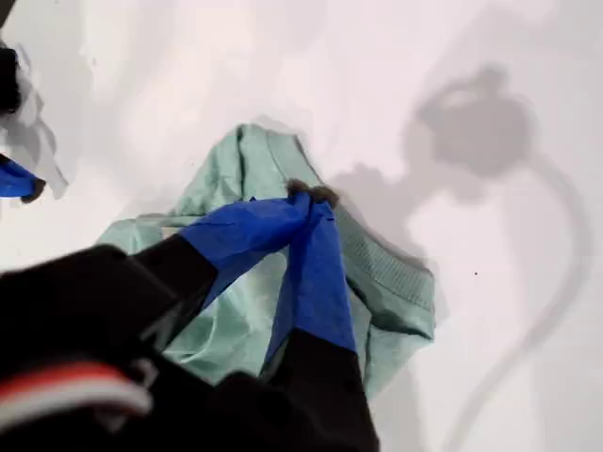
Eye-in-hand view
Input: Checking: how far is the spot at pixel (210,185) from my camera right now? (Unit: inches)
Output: Maybe 9.9 inches.
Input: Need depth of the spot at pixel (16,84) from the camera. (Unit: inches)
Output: 15.4 inches, roughly.
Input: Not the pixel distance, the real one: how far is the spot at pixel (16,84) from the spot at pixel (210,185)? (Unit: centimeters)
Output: The distance is about 25.4 centimeters.
